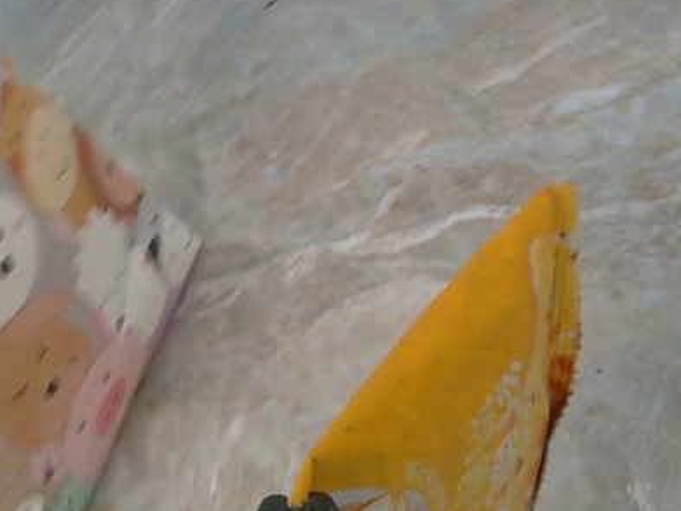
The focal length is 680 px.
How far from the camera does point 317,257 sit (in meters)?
0.354

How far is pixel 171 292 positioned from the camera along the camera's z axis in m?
0.359

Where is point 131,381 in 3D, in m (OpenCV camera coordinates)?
(-0.103, 0.062, 0.327)

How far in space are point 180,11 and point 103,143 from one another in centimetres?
13.0

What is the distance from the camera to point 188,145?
0.437 metres

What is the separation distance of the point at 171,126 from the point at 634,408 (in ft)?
1.076

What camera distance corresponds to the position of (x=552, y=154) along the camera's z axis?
0.337 metres

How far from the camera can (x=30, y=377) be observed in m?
0.255

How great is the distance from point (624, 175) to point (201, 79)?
28.4 centimetres

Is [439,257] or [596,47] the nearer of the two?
[439,257]

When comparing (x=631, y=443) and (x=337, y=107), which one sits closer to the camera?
(x=631, y=443)

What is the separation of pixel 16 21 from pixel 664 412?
66.5 centimetres

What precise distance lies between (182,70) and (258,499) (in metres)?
0.314

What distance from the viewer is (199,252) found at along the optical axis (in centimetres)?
38.6

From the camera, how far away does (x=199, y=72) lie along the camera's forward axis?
474 mm

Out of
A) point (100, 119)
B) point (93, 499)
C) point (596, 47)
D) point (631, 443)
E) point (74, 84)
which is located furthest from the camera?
point (74, 84)

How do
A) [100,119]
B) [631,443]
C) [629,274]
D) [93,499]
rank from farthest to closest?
1. [100,119]
2. [93,499]
3. [629,274]
4. [631,443]

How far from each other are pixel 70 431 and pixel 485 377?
0.213 metres

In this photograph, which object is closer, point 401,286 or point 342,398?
point 342,398

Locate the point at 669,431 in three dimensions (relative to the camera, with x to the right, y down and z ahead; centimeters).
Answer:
(11.9, 6.4, 25.5)

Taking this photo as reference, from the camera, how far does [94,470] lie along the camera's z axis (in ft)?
1.028

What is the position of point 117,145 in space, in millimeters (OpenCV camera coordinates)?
(-155, -76, 465)

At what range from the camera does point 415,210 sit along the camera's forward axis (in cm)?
34.8
